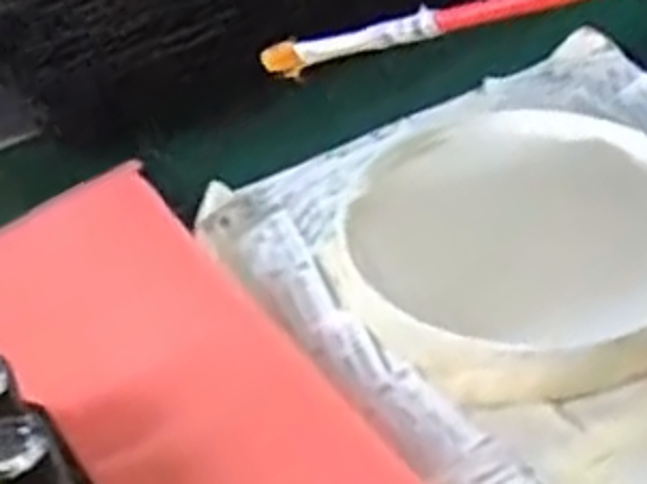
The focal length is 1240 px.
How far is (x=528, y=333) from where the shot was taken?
14.93 inches

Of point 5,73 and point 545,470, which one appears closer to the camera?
point 545,470

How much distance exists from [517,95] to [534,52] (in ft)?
0.08

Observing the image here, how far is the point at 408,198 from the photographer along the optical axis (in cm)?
41.7

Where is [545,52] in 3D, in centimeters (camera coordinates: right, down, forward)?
(8.9, -7.6, 49.6)

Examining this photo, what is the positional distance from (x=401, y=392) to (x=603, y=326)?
0.06 m

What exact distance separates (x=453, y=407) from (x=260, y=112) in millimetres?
229

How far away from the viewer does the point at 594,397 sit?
1.175 feet

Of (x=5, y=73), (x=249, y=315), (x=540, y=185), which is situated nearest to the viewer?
(x=249, y=315)

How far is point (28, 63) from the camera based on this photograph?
1.638 feet

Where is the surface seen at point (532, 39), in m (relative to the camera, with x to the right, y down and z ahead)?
(0.084, -0.082, 0.497)

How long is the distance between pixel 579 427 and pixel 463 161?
11.0cm

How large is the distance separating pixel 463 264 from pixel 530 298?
0.03 meters

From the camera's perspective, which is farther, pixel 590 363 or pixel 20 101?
pixel 20 101

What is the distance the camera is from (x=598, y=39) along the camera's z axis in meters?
0.49

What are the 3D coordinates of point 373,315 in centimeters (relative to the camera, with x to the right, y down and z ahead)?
(1.6, 2.3, 38.6)

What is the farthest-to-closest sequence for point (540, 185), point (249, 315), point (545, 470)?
point (540, 185) → point (249, 315) → point (545, 470)

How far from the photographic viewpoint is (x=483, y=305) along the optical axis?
0.39 m

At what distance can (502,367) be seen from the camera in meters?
0.35

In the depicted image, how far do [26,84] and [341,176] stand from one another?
0.14 metres

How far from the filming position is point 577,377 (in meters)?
0.35

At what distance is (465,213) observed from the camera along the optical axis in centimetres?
41.3

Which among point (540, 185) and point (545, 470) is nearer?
point (545, 470)
